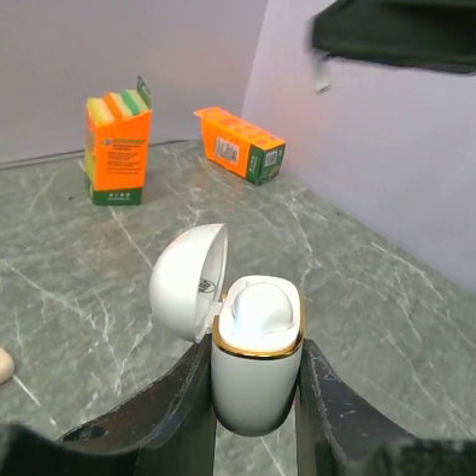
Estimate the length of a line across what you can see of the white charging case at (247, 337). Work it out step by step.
Actual size ~ 5.7 cm
Opposite edges: (182, 234), (290, 405)
Apparent size = sqrt((290 - 182)**2 + (405 - 234)**2) = 202 px
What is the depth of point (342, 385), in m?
0.10
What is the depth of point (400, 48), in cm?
21.3
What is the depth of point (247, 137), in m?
0.81
